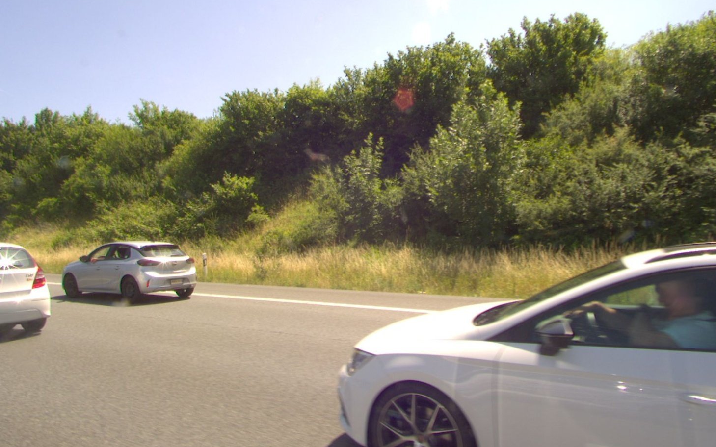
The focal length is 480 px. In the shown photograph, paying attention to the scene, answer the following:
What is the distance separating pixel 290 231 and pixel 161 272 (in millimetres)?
10778

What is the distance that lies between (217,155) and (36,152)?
27.7 metres

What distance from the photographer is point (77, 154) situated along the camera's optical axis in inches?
1661

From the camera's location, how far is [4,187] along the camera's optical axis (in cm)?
4249

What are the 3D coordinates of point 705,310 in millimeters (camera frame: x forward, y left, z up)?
(2386, -1738, -416)

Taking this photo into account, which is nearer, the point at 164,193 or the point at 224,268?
the point at 224,268

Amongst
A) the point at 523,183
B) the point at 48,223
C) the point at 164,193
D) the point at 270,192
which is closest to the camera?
the point at 523,183

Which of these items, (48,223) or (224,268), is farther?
(48,223)

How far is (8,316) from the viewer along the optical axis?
7085 millimetres

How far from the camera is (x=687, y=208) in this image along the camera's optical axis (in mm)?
13948

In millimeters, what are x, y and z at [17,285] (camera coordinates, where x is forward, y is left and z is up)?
(7302, 5140, -909)

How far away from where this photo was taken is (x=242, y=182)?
2672 centimetres

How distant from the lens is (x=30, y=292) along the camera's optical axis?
7445mm

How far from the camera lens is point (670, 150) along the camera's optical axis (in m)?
14.7

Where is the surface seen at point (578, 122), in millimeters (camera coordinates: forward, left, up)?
(18149, -8323, 3644)

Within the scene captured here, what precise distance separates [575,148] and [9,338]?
17596 millimetres

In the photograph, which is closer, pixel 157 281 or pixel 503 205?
pixel 157 281

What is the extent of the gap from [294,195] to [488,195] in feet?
41.5

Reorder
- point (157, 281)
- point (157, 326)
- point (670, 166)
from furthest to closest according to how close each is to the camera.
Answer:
point (670, 166) → point (157, 281) → point (157, 326)

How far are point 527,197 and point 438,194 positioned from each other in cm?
347

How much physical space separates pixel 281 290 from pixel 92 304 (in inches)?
193

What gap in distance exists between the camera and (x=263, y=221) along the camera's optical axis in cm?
2513

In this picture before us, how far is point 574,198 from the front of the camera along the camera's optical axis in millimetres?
15307
